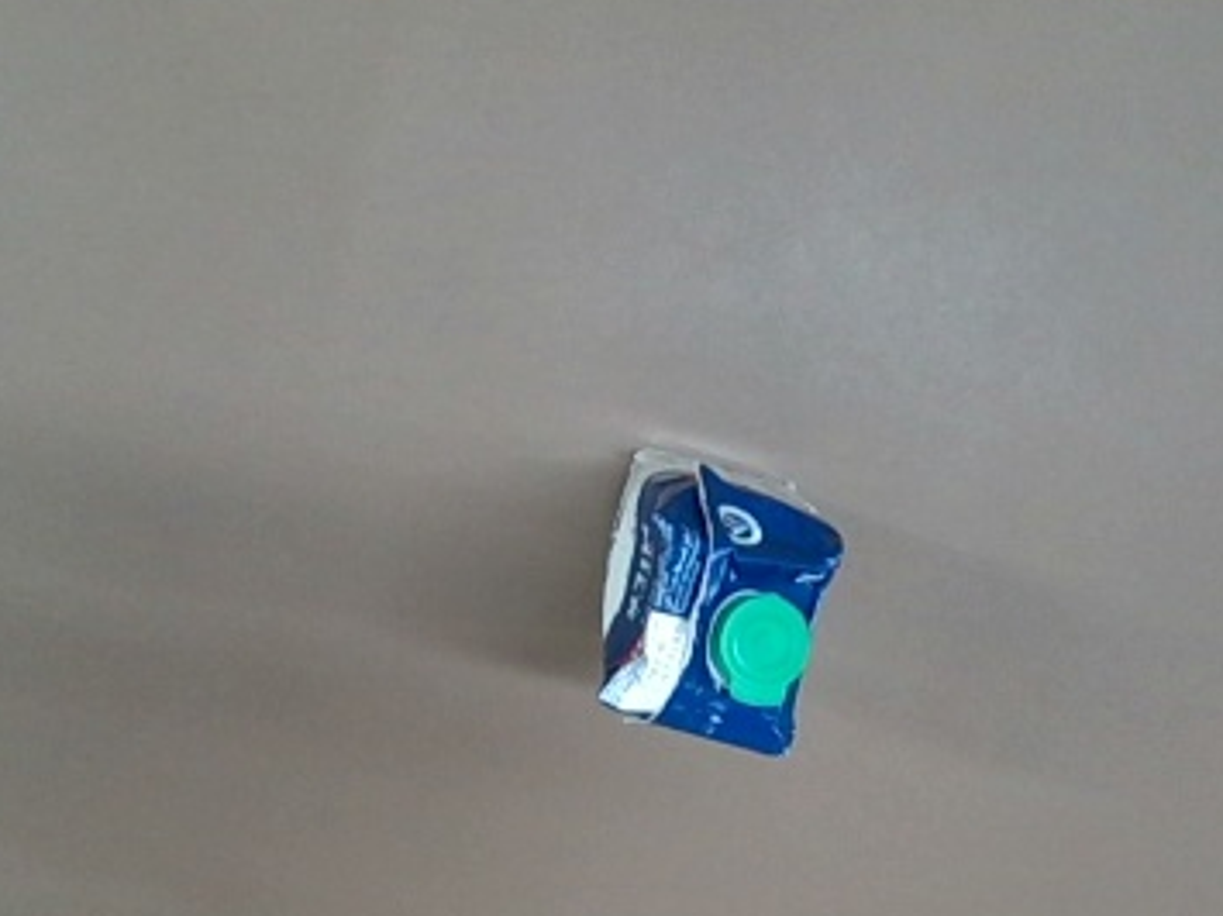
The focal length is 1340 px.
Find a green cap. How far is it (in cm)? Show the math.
Pixel: (763, 642)
Edge pixels: (761, 594), (761, 704)
Size in pixels = 704 − 594 = 110 px
Physical size ≈ 3.5 cm
Distance from the camera = focal length × physical size / size in pixels = 1340 × 3.5 / 110 = 42.6 cm
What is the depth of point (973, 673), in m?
0.628
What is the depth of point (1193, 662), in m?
0.629
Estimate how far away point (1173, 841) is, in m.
0.645
